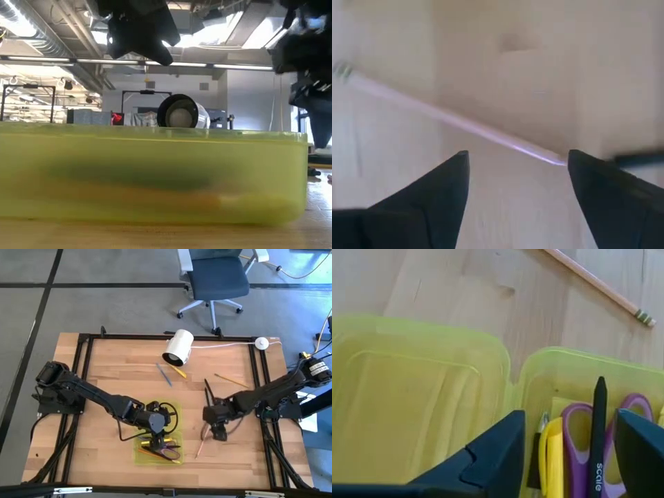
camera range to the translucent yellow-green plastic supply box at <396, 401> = 9.1 inches
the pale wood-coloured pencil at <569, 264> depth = 10.9 inches
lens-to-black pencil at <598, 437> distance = 8.5 inches
